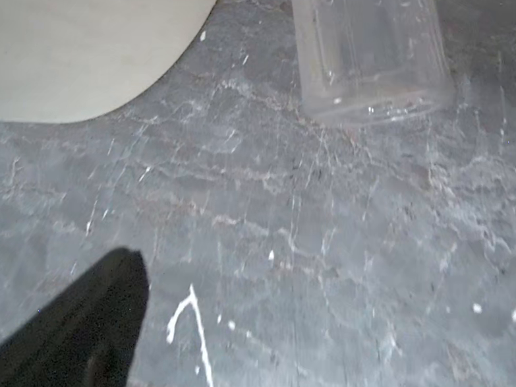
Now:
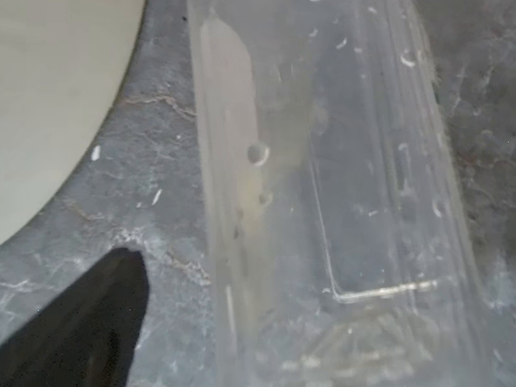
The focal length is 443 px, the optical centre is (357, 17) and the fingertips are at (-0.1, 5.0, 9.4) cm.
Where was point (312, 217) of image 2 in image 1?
[354, 12]
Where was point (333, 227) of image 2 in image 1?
[366, 17]
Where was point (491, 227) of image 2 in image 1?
[461, 62]
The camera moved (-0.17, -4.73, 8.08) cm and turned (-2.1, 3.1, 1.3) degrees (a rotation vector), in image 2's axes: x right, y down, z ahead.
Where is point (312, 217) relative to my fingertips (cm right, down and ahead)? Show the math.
Same point in image 1: (354, 12)
Lens distortion: small
Without the rotation = (354, 12) rotated by (2.1, -3.1, -1.3) degrees = (330, -4)
Disparity in y = -4 - 217 = -221 px
Pixels from centre = -4 - 17 = -21 px
Depth = (focal length · move down - pixels from centre · move ahead) / disparity = (443 · (-4.73) - (-21) · 8.08) / (-221) = (-2095.39 - (-169.68)) / (-221) = -1925.71 / (-221) = 8.7 cm
Right of the camera ≈ -0.9 cm
Down from the camera ≈ 3.7 cm
Offset = (right, down, depth) - fingertips = (-0.9, 3.7, 8.7) - (-0.1, 5.0, 9.4) = (-0.8, -1.3, -0.7) cm
Is that point where the fingertips would close? maybe
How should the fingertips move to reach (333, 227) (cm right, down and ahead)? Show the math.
Same point in image 1: (366, 17)
Lens distortion: small
Without the rotation = (366, 17) rotated by (2.1, -3.1, -1.3) degrees = (342, 1)
Disparity in y = 1 - 227 = -226 px
Pixels from centre = 1 - 17 = -16 px
Depth = (focal length · move down - pixels from centre · move ahead) / disparity = (443 · (-4.73) - (-16) · 8.08) / (-226) = (-2095.39 - (-129.28)) / (-226) = -1966.11 / (-226) = 8.7 cm
Right of the camera ≈ -0.5 cm
Down from the camera ≈ 3.9 cm
Offset = (right, down, depth) - fingertips = (-0.5, 3.9, 8.7) - (-0.1, 5.0, 9.4) = (-0.4, -1.1, -0.7) cm
Is that point where the fingertips would close? maybe
